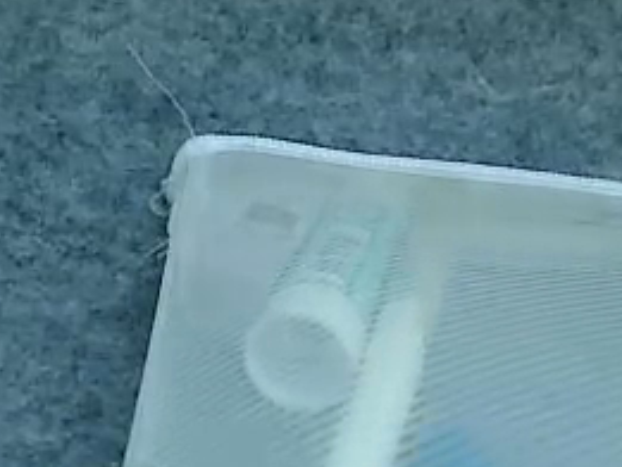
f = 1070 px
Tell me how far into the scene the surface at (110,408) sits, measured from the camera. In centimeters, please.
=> 24.0 cm, roughly.
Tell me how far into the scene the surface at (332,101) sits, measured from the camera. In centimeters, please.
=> 25.1 cm, roughly.
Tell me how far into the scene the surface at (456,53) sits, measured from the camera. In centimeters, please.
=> 25.6 cm, roughly.
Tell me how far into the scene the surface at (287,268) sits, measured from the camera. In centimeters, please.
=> 23.9 cm, roughly.
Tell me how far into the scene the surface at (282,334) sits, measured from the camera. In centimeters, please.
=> 23.7 cm, roughly.
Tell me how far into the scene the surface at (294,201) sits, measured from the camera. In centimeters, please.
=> 24.4 cm, roughly.
